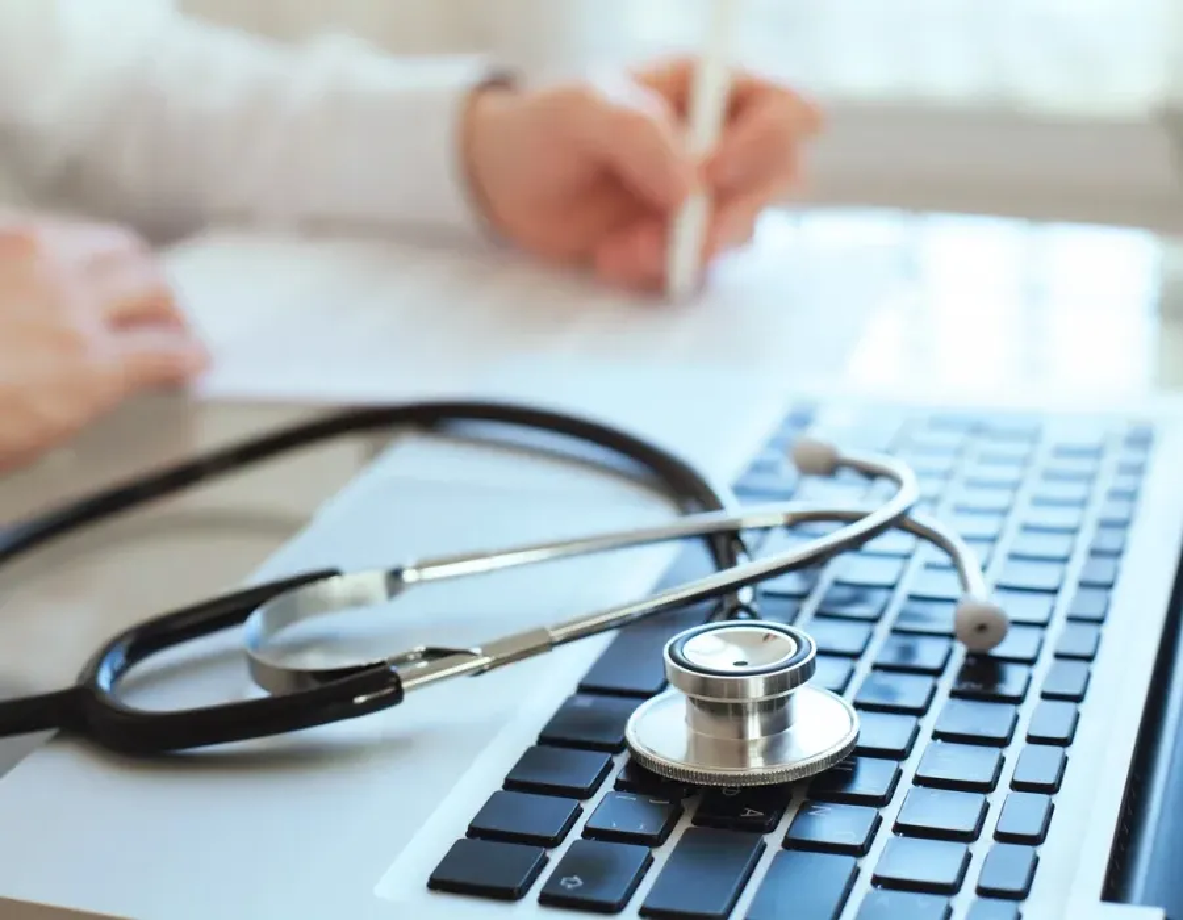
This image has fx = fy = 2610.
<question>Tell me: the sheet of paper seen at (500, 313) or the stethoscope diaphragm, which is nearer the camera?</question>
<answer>stethoscope diaphragm</answer>
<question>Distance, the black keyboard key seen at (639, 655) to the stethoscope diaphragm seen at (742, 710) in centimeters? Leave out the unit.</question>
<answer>5.1</answer>
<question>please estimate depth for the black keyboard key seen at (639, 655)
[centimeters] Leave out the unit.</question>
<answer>57.1</answer>
